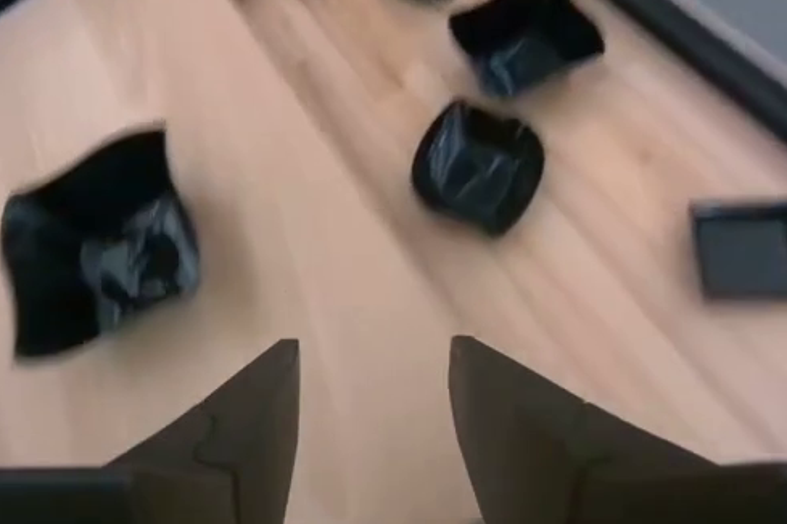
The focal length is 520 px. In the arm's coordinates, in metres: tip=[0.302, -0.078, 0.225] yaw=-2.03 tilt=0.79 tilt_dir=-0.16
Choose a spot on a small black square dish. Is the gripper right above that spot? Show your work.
Small black square dish: at (757, 237)
Where the gripper would land: (428, 409)
Offset right in the picture: about 0.183 m
Offset up in the picture: about 0.108 m
Picture right, in the arm's axes = (cos(yaw), sin(yaw)) = (cos(-2.03), sin(-2.03)) = (-0.443, -0.896)
Picture up, in the arm's axes = (-sin(yaw), cos(yaw)) = (0.896, -0.443)
Move = offset right * picture right + offset up * picture up = 0.183 * (-0.443, -0.896) + 0.108 * (0.896, -0.443) = (0.016, -0.212) m
Target = tip + move = (0.302, -0.078) + (0.016, -0.212) = (0.318, -0.290) m
Distance to move = sqrt(0.016^2 + (-0.212)^2) = 0.213 m
Lined up (within 0.02 m)? 0.213 >= 0.02, so no
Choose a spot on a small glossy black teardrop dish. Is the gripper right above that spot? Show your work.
Small glossy black teardrop dish: at (478, 167)
Where the gripper would land: (428, 409)
Offset right in the picture: about 0.031 m
Offset up in the picture: about 0.176 m
Picture right, in the arm's axes = (cos(yaw), sin(yaw)) = (cos(-2.03), sin(-2.03)) = (-0.443, -0.896)
Picture up, in the arm's axes = (-sin(yaw), cos(yaw)) = (0.896, -0.443)
Move = offset right * picture right + offset up * picture up = 0.031 * (-0.443, -0.896) + 0.176 * (0.896, -0.443) = (0.144, -0.106) m
Target = tip + move = (0.302, -0.078) + (0.144, -0.106) = (0.446, -0.184) m
Distance to move = sqrt(0.144^2 + (-0.106)^2) = 0.179 m
Lined up (within 0.02 m)? 0.179 >= 0.02, so no
